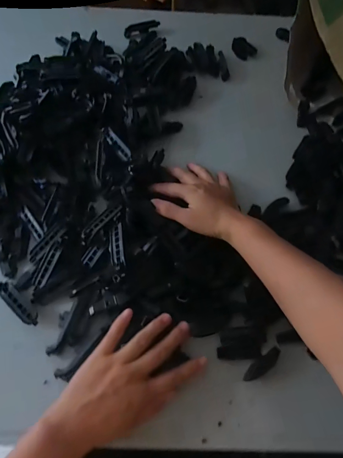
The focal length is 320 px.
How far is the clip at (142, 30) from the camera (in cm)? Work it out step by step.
Edges: (123, 33), (160, 22)
Physical size ≈ 7.7 cm
Apparent size = √((160 - 123)² + (33 - 22)²) = 39 px
Distance from the camera = focal length · physical size / apparent size = 320 · 7.7 / 39 = 63.2 cm
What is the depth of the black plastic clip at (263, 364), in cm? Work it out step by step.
Edges: (244, 381), (279, 349)
Physical size ≈ 5.5 cm
Apparent size = √((279 - 244)² + (381 - 349)²) = 47 px
Distance from the camera = focal length · physical size / apparent size = 320 · 5.5 / 47 = 37.4 cm
